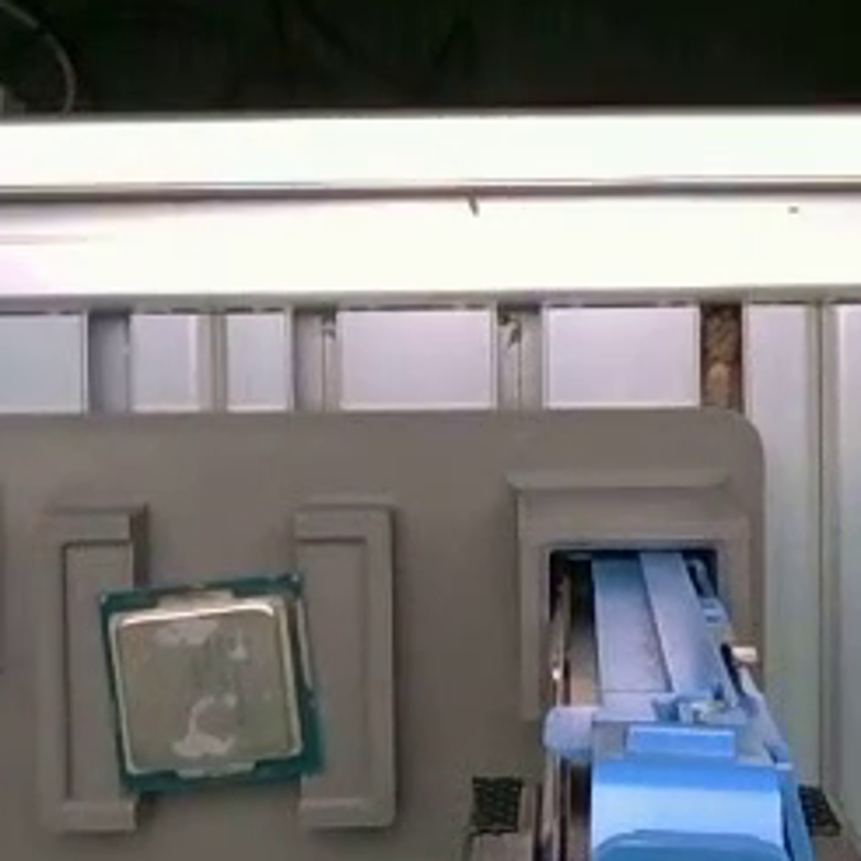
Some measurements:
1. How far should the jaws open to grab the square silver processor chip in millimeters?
Around 36 mm
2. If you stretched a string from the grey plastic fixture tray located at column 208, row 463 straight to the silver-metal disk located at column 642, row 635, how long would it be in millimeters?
Around 110 mm
